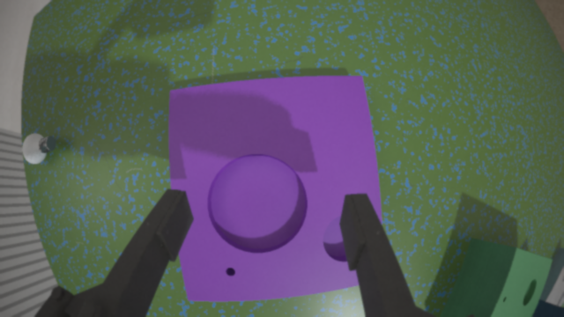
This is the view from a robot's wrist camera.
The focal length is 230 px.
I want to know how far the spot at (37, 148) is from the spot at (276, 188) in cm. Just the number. 18.6
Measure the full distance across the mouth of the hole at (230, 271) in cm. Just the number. 0.5
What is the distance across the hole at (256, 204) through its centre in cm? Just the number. 5.2
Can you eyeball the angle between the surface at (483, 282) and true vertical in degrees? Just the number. 0
